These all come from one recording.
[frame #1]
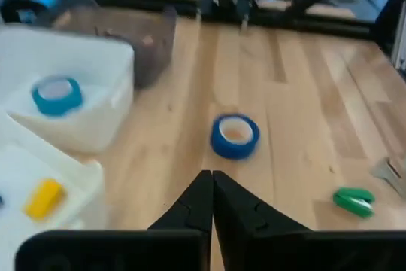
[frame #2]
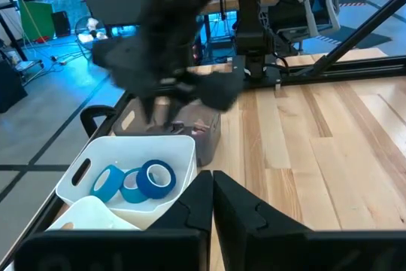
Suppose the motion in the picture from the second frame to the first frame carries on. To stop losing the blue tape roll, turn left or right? right
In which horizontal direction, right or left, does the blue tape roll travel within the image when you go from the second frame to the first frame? right
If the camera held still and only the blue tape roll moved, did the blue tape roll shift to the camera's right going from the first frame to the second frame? no
